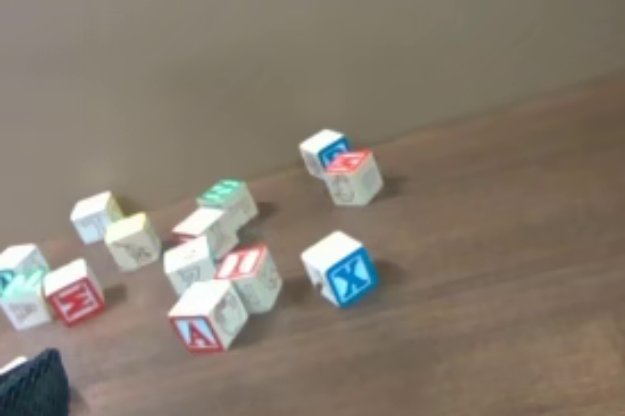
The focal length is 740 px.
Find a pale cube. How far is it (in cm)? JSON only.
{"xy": [207, 314], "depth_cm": 42.5}
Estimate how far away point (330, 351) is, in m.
0.41
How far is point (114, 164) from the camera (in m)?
0.65
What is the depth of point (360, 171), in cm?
54.3
